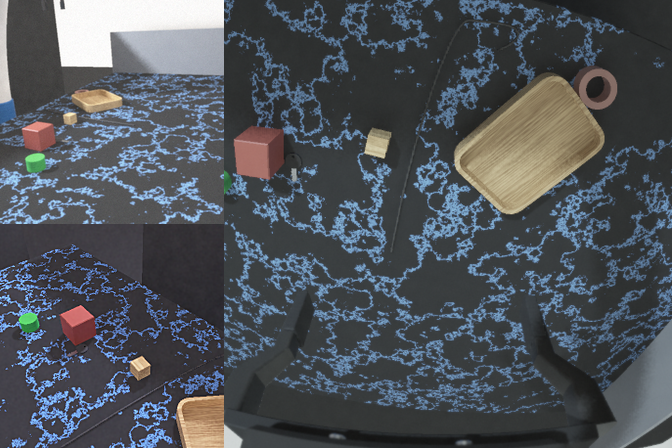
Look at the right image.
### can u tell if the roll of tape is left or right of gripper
right

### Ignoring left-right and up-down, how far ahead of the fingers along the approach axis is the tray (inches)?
11.4 inches

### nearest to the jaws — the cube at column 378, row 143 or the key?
the cube

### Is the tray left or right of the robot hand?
right

